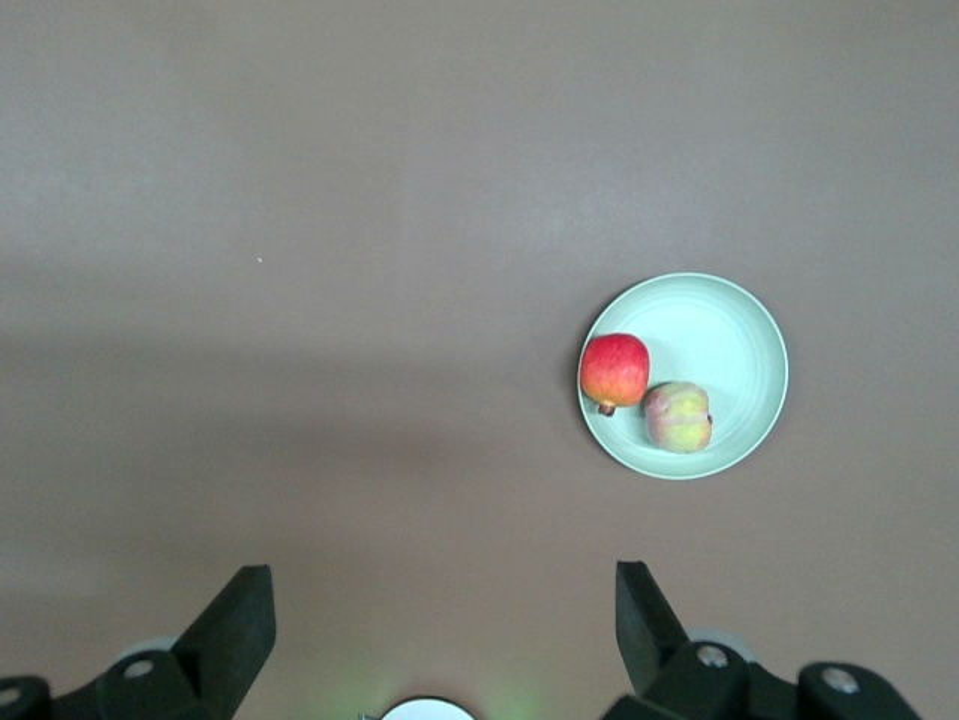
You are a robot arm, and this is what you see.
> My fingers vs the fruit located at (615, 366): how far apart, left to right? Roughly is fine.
15 centimeters to the right
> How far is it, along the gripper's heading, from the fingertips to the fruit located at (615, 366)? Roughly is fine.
41 centimeters
